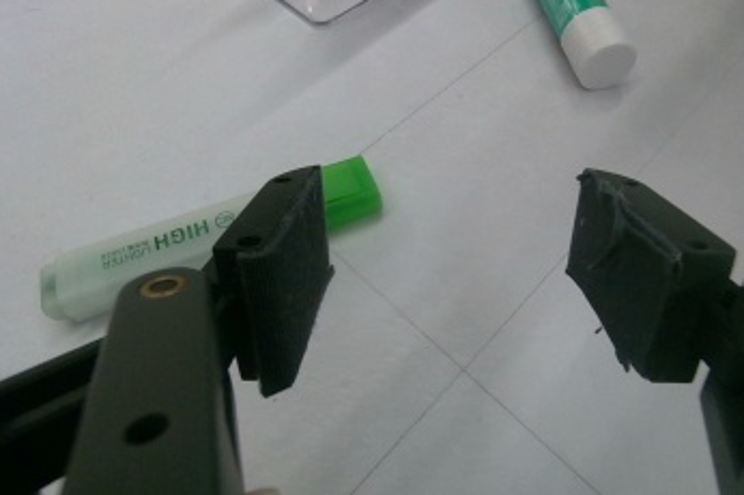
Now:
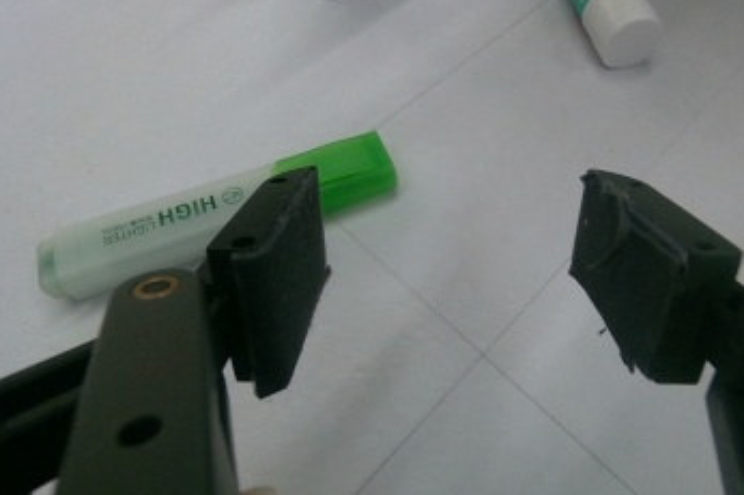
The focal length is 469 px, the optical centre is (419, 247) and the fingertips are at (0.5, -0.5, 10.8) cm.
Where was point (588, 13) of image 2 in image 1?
[566, 38]
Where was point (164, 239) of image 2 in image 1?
[160, 263]
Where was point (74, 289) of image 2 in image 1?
[74, 311]
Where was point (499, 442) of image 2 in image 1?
[478, 454]
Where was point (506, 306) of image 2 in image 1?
[486, 322]
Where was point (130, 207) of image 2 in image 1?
[128, 232]
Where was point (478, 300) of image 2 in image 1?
[459, 316]
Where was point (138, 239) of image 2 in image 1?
[135, 263]
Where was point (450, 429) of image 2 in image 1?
[431, 442]
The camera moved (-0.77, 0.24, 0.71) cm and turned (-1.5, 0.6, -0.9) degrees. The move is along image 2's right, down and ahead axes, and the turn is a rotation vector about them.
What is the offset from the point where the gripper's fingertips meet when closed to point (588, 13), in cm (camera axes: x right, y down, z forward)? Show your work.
In image 1: (566, 38)
Lens distortion: small
Corrected for the turn = (566, 38) rotated by (1.5, -0.6, 0.9) degrees = (566, 26)
Shift in x = 566 − 588 = -22 px
Pixels from centre = 566 − 419 = 147 px
Depth = (focal length × move right − pixels from centre × move ahead) / shift = (469 × (-0.77) − 147 × 0.71) / (-22) = (-361.13 − 104.37) / (-22) = -465.5 / (-22) = 21.2 cm
Right of the camera = (x − centre x) × depth / focal length = (588 − 419) × 21.2 / 469 = 7.6 cm
Down from the camera = (y − centre y) × depth / focal length = (13 − 247) × 21.2 / 469 = -10.6 cm
From the fingertips = (right, down, depth) − fingertips = (7.6, -10.6, 21.2) − (0.5, -0.5, 10.8) = (7.1, -10.1, 10.4) cm
Between the fingers? no
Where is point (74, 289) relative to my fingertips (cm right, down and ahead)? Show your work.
In image 1: (74, 311)
Lens distortion: small
Corrected for the turn = (74, 311) rotated by (1.5, -0.6, 0.9) degrees = (67, 294)
Shift in x = 67 − 74 = -7 px, too small to triangulate
Depth by eye ≈ 14.7 cm
Right of the camera ≈ -11.0 cm
Down from the camera ≈ 1.3 cm
From the fingertips = (right, down, depth) − fingertips = (-11.0, 1.3, 14.7) − (0.5, -0.5, 10.8) = (-11.5, 1.8, 3.9) cm
Between the fingers? no
